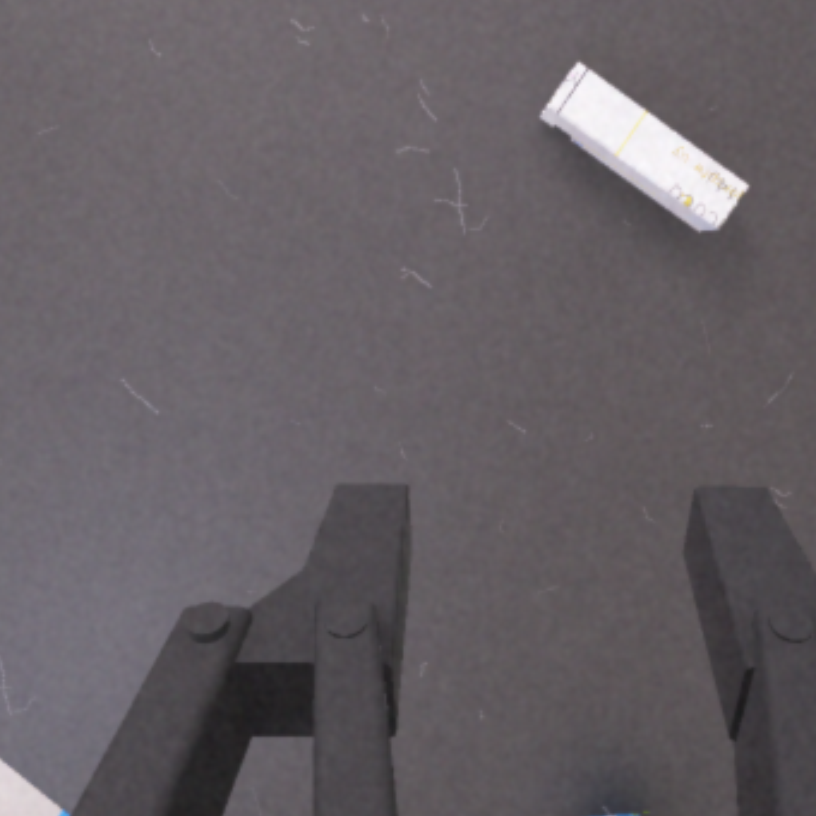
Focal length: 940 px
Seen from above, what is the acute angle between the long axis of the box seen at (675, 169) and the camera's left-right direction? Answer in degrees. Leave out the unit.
34

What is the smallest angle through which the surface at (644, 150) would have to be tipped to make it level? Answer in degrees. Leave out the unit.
0

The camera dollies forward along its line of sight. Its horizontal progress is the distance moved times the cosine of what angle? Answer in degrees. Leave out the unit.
81

